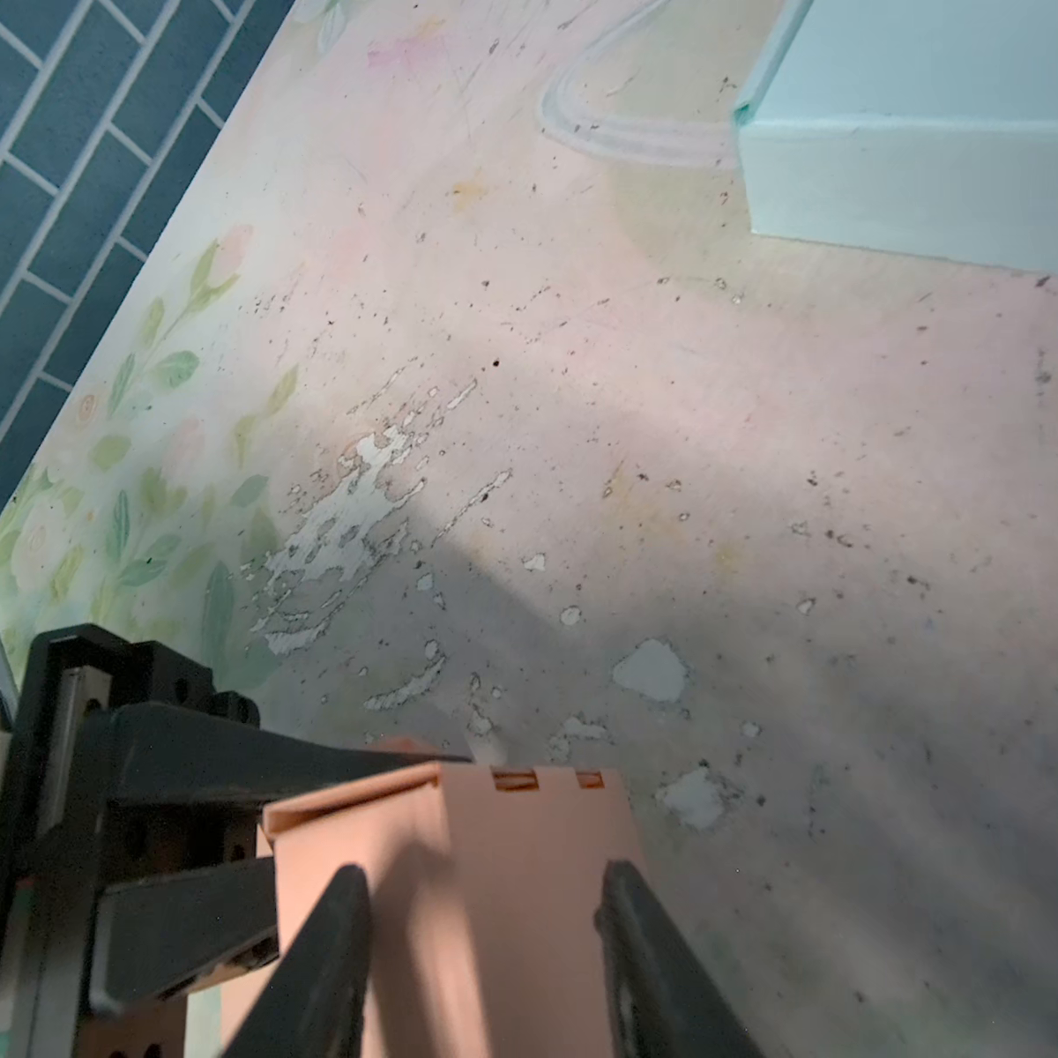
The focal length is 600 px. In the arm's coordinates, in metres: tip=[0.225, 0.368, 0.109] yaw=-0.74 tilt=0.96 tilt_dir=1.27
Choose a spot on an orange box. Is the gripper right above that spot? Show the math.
Orange box: at (484, 850)
Going straight down, the gripper lands at: (472, 895)
Gap right in the image ≈ 0.001 m
Gap up in the image ≈ 0.006 m
Image right, in the arm's axes = (cos(yaw), sin(yaw)) = (cos(-0.74), sin(-0.74)) = (0.738, -0.674)
Image up, in the arm's axes = (-sin(yaw), cos(yaw)) = (0.674, 0.738)
Move = gap right × image right + gap up × image up = 0.001 × (0.738, -0.674) + 0.006 × (0.674, 0.738) = (0.005, 0.004) m
Target = tip + move = (0.225, 0.368) + (0.005, 0.004) = (0.230, 0.372) m
Distance to move = √(0.005² + 0.004²) = 0.006 m
Lined up (within 0.02 m)? 0.006 < 0.02, so yes
